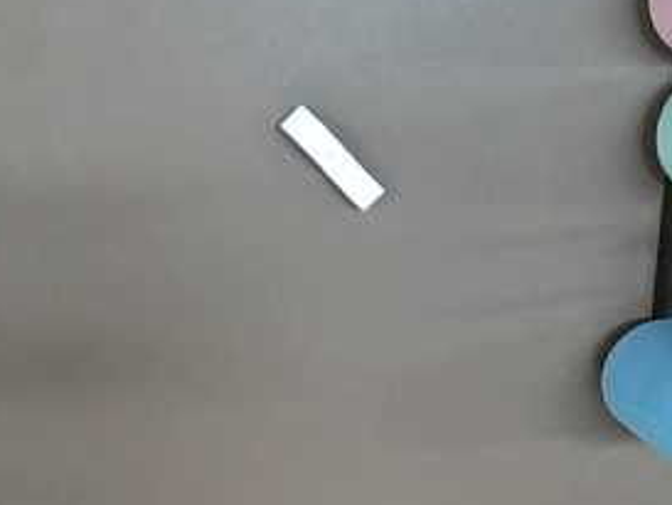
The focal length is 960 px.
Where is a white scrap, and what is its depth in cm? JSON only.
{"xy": [299, 124], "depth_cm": 58.4}
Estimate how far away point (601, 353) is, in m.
0.625
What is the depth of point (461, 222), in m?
0.605
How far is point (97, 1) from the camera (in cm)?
57.5
